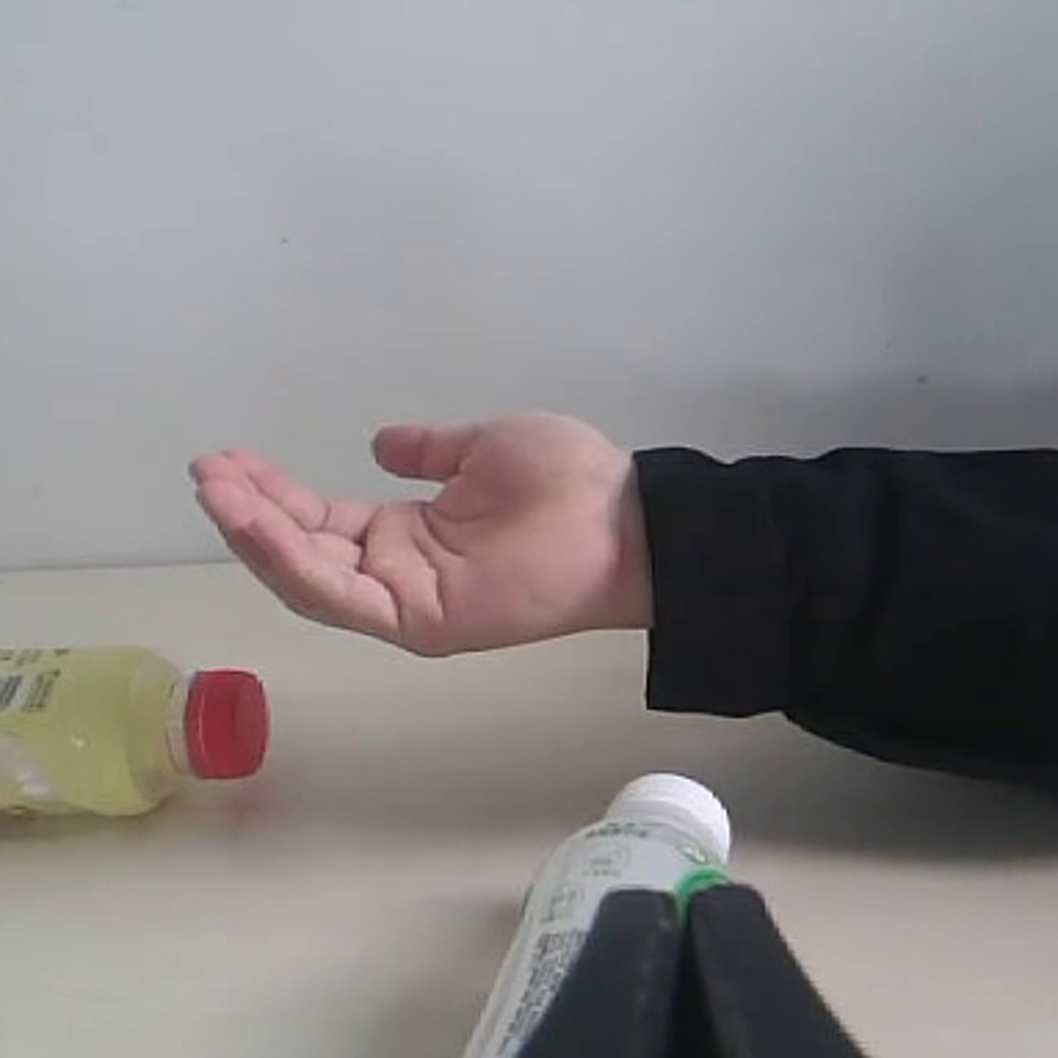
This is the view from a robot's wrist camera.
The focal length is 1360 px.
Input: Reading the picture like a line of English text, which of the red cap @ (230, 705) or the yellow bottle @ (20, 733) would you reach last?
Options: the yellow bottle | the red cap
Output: the red cap
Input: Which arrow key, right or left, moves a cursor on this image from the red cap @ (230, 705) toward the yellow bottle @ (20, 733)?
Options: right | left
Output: left
